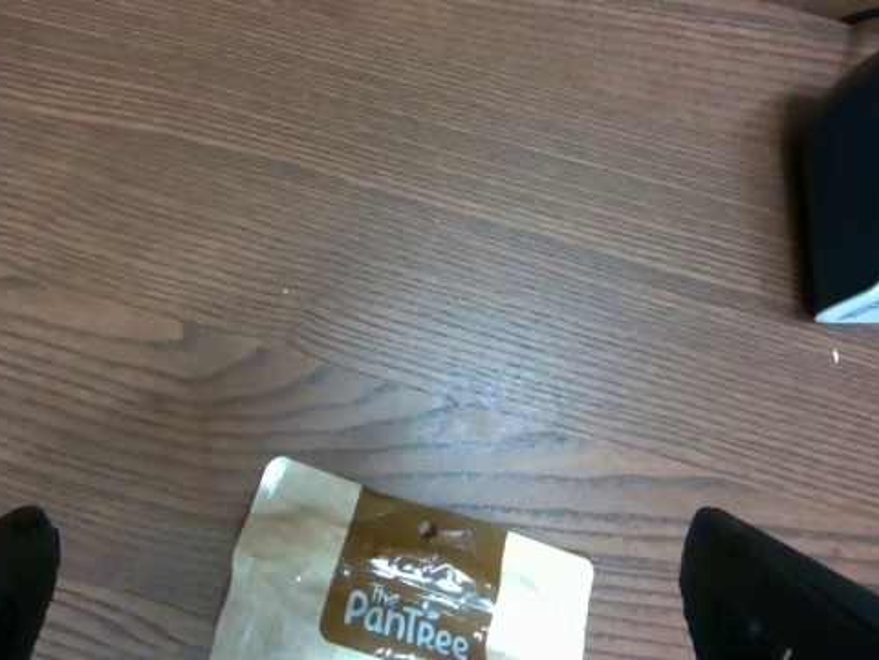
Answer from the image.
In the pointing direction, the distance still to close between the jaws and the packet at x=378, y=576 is 11 centimetres.
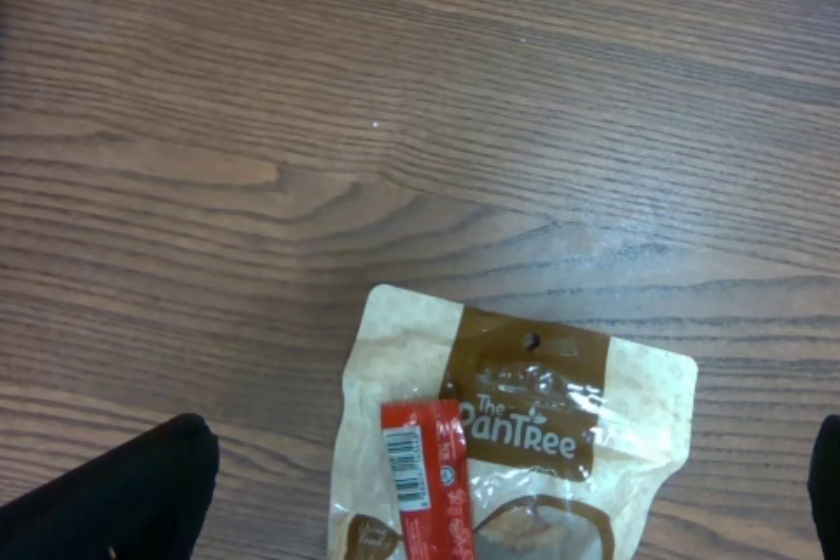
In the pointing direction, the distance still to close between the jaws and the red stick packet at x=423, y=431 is 10 centimetres.
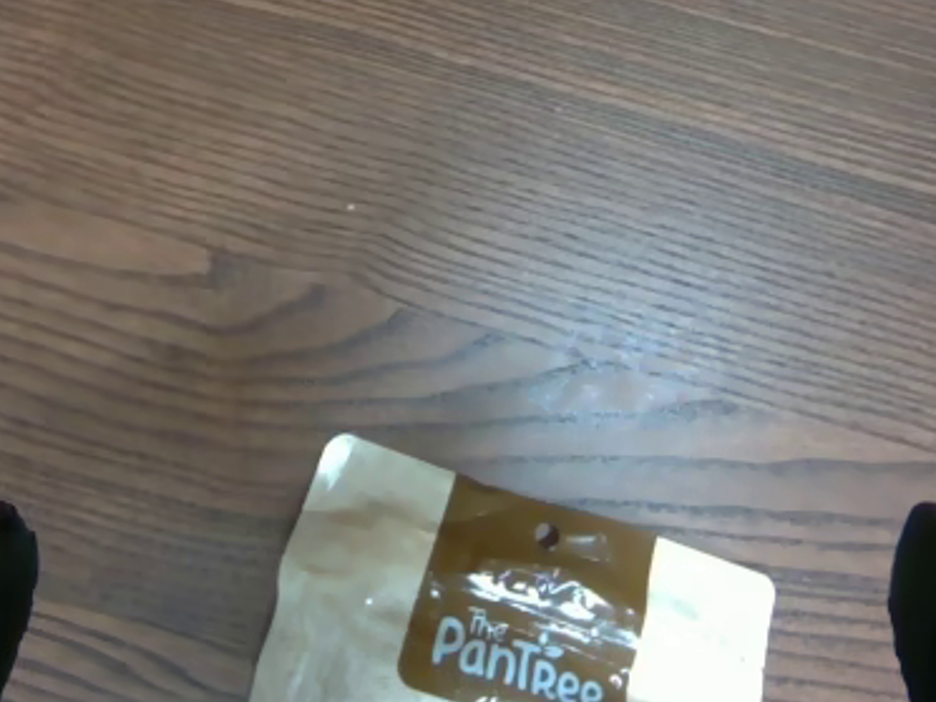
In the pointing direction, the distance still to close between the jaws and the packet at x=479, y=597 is 11 centimetres.
